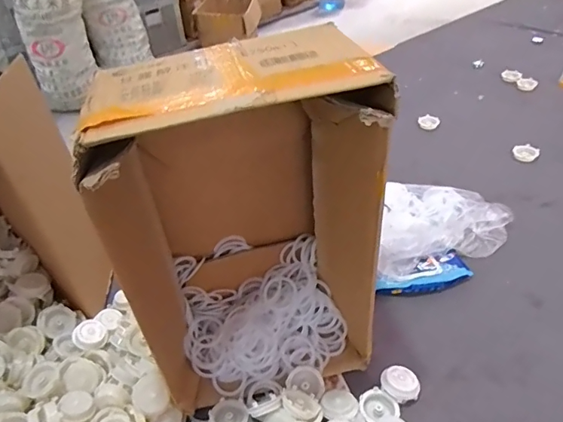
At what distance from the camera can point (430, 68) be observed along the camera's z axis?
1.64m

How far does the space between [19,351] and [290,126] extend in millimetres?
591

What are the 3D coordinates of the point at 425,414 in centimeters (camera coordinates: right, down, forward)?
(22.0, 31.1, 66.3)

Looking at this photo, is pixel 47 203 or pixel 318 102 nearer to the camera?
pixel 318 102

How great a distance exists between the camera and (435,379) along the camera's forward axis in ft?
2.32

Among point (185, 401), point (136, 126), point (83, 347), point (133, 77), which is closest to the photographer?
point (136, 126)

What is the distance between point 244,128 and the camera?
24.35 inches

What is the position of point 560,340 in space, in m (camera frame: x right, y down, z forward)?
(0.466, 0.218, 0.741)

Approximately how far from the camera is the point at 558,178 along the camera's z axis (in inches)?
43.25

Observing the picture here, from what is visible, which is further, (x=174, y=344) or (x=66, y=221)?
(x=66, y=221)

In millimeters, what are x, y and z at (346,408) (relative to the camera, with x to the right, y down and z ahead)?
(97, 297, 643)

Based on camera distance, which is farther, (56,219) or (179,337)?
(56,219)

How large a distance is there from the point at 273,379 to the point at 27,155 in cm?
56.6

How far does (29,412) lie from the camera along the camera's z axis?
24.06 inches

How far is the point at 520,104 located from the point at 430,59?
0.42 m

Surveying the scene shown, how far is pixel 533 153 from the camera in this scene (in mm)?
1157

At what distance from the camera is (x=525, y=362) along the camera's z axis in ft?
2.35

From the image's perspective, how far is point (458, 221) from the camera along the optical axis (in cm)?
91.8

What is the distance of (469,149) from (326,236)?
2.442 feet

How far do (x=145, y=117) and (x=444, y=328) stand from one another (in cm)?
63.6

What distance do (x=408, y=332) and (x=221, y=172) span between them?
435 millimetres

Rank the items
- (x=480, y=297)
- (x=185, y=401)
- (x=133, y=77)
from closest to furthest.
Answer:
(x=133, y=77)
(x=185, y=401)
(x=480, y=297)

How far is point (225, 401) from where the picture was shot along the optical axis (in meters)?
0.67
